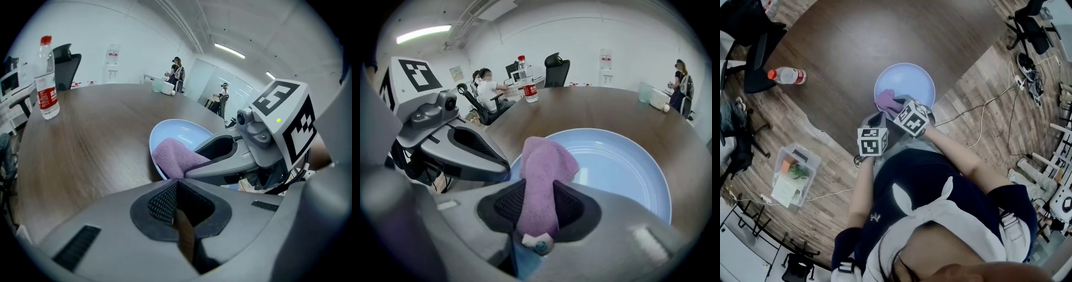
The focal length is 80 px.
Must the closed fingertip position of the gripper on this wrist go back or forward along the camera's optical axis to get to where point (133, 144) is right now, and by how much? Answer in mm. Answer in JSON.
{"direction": "forward", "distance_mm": 63}

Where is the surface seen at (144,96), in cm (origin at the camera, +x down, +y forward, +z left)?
(-23.3, 41.2, 18.5)

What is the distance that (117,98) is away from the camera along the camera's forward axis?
296 mm

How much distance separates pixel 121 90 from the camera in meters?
0.384

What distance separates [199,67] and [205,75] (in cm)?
66.6

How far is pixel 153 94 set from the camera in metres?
0.518

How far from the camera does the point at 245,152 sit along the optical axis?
0.082 metres

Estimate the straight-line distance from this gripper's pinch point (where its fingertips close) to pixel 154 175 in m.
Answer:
0.059

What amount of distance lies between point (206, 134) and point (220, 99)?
6.297 feet

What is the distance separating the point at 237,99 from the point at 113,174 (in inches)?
209.22

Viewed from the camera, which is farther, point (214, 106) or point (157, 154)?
point (214, 106)

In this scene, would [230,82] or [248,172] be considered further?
[230,82]

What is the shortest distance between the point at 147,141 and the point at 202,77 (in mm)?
5256

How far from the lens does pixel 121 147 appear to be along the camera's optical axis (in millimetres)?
153

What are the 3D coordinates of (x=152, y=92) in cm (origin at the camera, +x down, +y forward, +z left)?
(-34.0, 54.7, 18.0)

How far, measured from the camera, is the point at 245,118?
0.089 m

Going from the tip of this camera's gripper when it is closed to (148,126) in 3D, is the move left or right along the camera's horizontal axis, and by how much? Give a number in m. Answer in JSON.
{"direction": "left", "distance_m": 0.094}

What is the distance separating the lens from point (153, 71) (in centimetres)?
245.6

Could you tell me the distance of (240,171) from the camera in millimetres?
74

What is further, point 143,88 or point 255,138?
point 143,88

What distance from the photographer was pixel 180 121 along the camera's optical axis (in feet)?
0.895

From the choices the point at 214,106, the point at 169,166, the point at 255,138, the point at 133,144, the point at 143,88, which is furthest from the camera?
the point at 214,106

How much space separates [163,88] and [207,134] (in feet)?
1.828

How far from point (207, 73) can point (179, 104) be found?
496.3 centimetres

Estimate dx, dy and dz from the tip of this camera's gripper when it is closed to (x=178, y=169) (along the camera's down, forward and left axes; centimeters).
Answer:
(-0.8, 1.1, 0.6)

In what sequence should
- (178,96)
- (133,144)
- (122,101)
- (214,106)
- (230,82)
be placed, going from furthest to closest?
(230,82) → (214,106) → (178,96) → (122,101) → (133,144)

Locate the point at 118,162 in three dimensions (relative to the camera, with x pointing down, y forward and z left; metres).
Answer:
(0.041, 0.130, 0.106)
